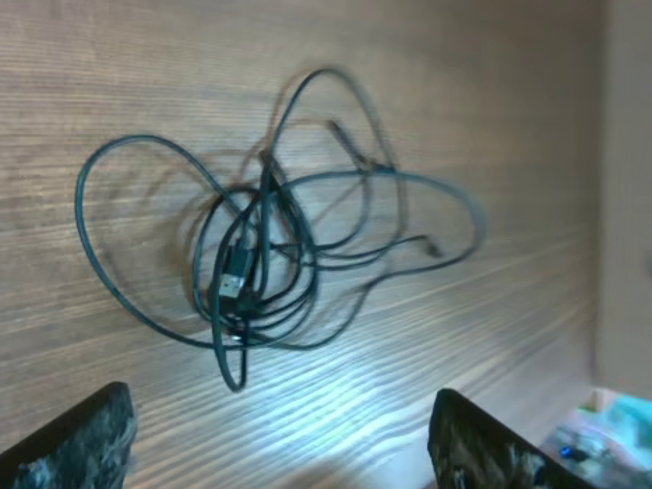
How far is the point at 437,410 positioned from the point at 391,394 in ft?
1.133

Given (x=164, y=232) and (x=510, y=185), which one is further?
(x=510, y=185)

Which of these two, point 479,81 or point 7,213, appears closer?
point 7,213

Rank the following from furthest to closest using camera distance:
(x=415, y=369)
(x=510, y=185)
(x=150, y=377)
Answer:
(x=510, y=185)
(x=415, y=369)
(x=150, y=377)

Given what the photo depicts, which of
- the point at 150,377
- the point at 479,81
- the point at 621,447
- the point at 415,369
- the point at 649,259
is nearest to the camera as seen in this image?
the point at 150,377

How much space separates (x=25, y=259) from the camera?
215 mm

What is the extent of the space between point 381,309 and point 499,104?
27.8 centimetres

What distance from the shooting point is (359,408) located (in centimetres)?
39.5

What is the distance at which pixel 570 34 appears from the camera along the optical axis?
2.057 feet

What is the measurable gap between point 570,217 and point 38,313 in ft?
2.200

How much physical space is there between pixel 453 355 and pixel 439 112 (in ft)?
0.817

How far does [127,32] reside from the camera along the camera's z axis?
0.794ft

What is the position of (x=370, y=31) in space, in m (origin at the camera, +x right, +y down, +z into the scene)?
(0.036, -0.173, 0.372)

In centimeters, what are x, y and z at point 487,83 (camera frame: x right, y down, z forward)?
(17.1, -17.1, 49.7)

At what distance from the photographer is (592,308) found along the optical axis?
76.2cm

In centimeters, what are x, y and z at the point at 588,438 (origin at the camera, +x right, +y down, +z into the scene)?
(121.5, 90.0, 218.4)

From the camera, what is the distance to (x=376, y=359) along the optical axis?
1.327 ft

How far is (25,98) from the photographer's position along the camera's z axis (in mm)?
211

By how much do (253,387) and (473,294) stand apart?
0.290m

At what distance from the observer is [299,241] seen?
1.099 feet

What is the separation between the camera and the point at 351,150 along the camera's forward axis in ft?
1.198

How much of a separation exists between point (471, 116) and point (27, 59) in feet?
1.316

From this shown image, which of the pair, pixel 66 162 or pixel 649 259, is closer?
pixel 66 162
